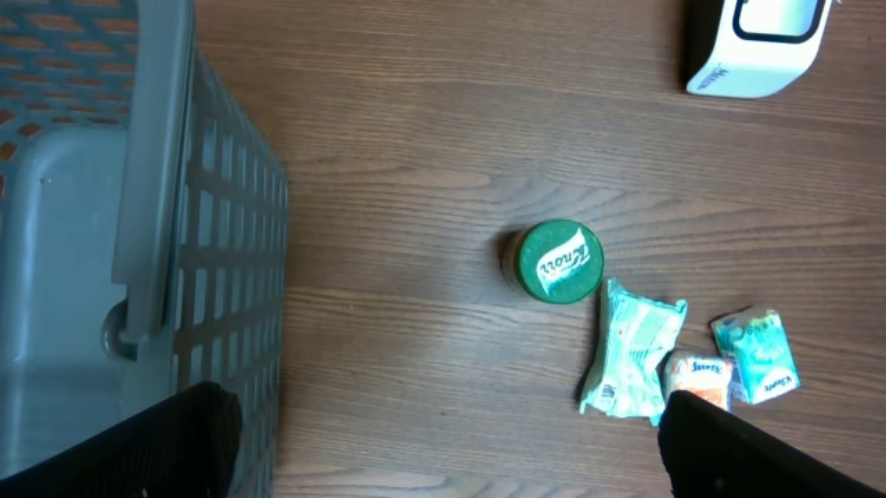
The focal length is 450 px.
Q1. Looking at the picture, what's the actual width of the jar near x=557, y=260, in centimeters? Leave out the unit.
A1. 7

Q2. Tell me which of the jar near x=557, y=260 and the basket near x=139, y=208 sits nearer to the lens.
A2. basket

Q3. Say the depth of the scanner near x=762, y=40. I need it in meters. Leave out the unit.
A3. 0.37

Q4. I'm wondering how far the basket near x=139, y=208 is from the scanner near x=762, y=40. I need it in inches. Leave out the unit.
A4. 18

